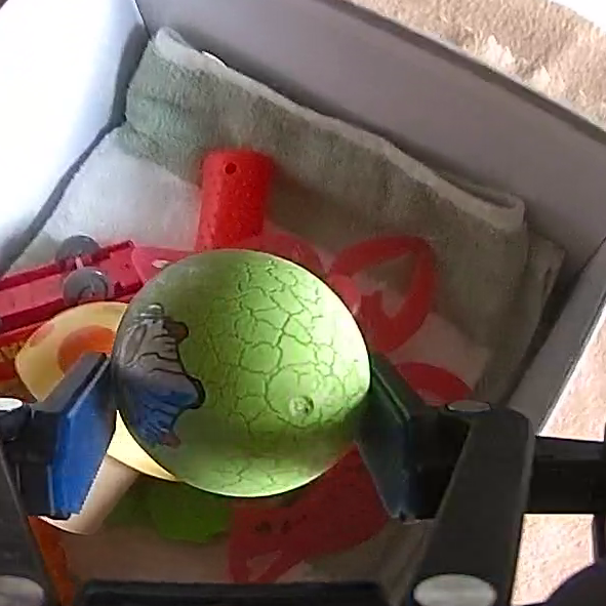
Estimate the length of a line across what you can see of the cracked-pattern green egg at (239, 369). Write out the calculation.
Physical size ≈ 4.0 cm
Endpoints: (208, 493), (268, 254)
Apparent size = √((268 - 208)² + (493 - 254)²) = 246 px
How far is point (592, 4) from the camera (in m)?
0.34
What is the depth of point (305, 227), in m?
0.29
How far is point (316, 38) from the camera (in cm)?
24.0
